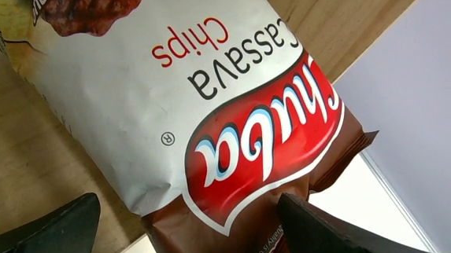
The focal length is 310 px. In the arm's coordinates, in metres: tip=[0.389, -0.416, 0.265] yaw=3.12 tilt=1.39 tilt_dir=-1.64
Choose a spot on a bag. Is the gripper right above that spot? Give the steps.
Bag: at (197, 104)
Where the gripper would land: (196, 205)
Error right in the picture: about -0.012 m
Error up in the picture: about 0.027 m
Picture right, in the arm's axes = (cos(yaw), sin(yaw)) = (cos(3.12), sin(3.12)) = (-1.000, 0.022)
Picture up, in the arm's axes = (-sin(yaw), cos(yaw)) = (-0.022, -1.000)
Move = error right * picture right + error up * picture up = -0.012 * (-1.000, 0.022) + 0.027 * (-0.022, -1.000) = (0.011, -0.027) m
Target = tip + move = (0.389, -0.416) + (0.011, -0.027) = (0.400, -0.443) m
Distance to move = sqrt(0.011^2 + (-0.027)^2) = 0.029 m
Lined up (within 0.02 m)? 0.029 >= 0.02, so no
